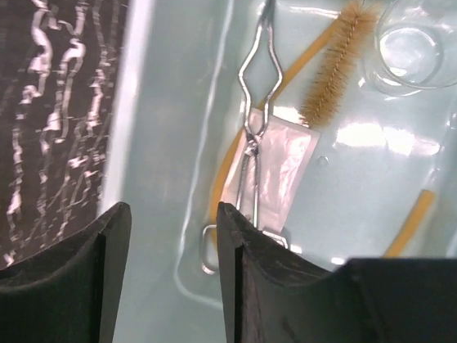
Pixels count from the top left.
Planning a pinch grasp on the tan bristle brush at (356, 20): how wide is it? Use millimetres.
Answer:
23
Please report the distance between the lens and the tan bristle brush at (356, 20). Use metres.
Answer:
0.251
